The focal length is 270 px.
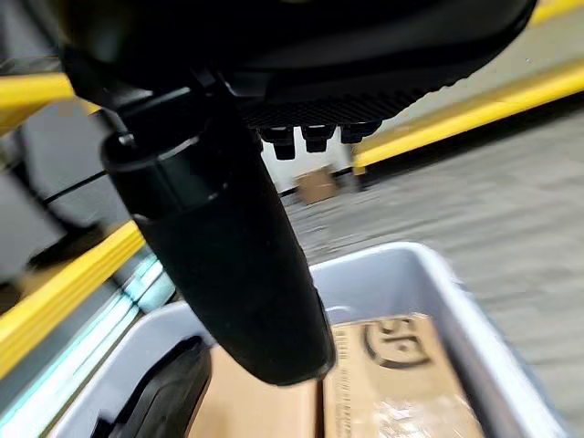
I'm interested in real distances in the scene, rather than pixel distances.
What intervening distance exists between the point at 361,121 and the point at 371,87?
0.066 feet

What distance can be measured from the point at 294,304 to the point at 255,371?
31 mm

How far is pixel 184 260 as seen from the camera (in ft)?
0.212

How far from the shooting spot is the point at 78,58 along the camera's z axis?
0.046m

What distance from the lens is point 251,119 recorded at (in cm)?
6.8

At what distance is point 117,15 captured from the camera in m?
0.043

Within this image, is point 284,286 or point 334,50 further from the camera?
point 284,286

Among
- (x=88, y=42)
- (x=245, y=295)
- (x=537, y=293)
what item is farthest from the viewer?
(x=537, y=293)

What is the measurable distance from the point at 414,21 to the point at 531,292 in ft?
3.499

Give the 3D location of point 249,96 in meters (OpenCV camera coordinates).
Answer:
(-0.009, -0.026, 0.055)

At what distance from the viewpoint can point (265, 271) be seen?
0.070 metres

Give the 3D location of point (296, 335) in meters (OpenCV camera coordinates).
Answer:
(0.001, 0.033, 0.083)

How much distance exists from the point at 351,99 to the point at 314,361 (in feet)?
0.264

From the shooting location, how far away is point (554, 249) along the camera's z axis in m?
0.909

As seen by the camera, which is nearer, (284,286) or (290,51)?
(290,51)

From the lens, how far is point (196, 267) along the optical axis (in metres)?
0.066

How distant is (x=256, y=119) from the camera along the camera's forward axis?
0.069 m

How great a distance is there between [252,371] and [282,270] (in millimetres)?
42

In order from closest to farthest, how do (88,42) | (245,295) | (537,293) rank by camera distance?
(88,42), (245,295), (537,293)

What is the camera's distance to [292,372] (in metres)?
0.091

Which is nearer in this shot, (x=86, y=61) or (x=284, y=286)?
(x=86, y=61)

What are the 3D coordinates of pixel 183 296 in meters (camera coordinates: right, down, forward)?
(-0.028, 0.019, 0.072)

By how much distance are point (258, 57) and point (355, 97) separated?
0.023 meters
